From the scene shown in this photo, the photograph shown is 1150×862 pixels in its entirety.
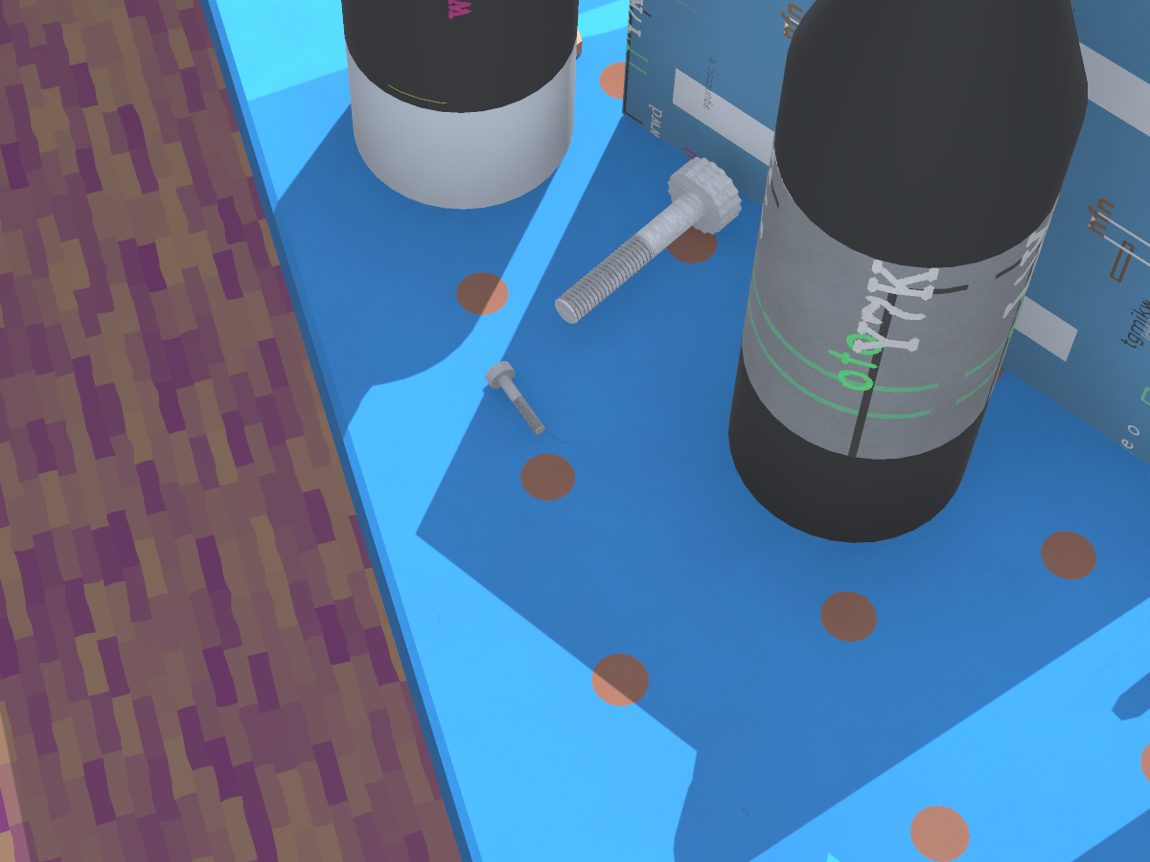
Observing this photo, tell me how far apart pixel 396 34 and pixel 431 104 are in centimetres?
2.4

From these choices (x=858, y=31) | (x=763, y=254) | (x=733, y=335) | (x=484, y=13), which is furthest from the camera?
(x=733, y=335)

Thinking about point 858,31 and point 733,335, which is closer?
point 858,31

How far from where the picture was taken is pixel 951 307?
47.1 centimetres

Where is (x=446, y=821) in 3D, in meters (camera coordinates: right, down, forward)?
(-0.075, 0.227, 1.325)

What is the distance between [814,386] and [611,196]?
124 mm

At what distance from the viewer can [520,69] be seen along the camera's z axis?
0.56m

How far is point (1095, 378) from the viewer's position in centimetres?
55.9

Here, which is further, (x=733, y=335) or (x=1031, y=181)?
(x=733, y=335)

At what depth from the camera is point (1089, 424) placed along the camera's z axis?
57.4cm

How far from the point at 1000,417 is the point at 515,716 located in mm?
147

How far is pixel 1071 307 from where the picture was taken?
0.55 metres

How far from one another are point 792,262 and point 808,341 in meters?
0.02

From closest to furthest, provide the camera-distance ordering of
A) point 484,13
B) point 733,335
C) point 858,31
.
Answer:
point 858,31, point 484,13, point 733,335

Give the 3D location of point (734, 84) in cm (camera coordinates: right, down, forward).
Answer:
(4.0, -8.8, 57.7)

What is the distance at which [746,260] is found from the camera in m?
0.60

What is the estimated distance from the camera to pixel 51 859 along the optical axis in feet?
4.29

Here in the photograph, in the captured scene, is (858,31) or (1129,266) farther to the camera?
(1129,266)

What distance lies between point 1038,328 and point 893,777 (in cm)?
11.8

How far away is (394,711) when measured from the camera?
1360 millimetres

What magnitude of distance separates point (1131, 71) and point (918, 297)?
6.8 centimetres

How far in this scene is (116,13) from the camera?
1.64 meters

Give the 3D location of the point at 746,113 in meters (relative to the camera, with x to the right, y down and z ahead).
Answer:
(0.044, -0.081, 0.583)
